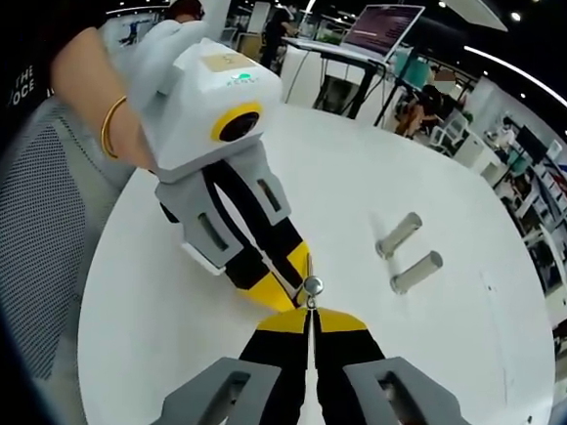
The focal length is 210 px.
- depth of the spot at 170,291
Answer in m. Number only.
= 0.153
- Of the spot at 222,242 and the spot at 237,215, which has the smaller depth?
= spot at 222,242
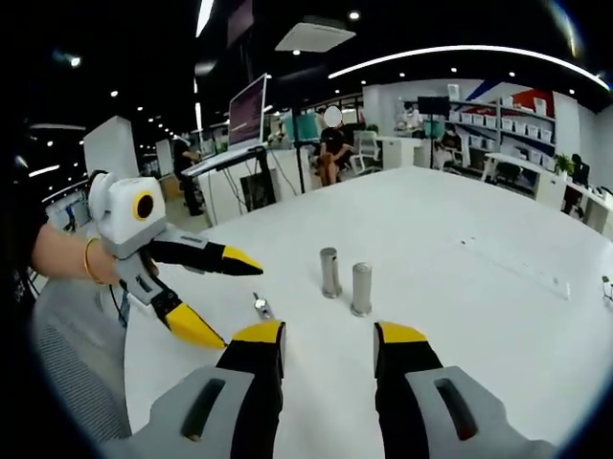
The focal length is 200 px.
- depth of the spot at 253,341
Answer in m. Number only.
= 0.079
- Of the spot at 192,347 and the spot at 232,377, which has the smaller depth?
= spot at 232,377
